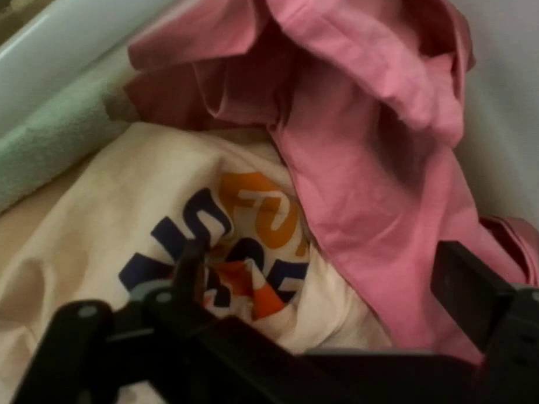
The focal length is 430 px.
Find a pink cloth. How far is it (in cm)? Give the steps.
Pixel: (264, 64)
Edges: (302, 204), (465, 22)
Size in pixels = √((465 − 302)² + (204 − 22)²) = 244 px
Real size ≈ 10.0 cm
Distance from the camera = focal length × real size / size in pixels = 430 × 10.0 / 244 = 17.6 cm
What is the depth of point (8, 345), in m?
0.190
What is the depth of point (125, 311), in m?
0.116
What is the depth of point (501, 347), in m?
0.088
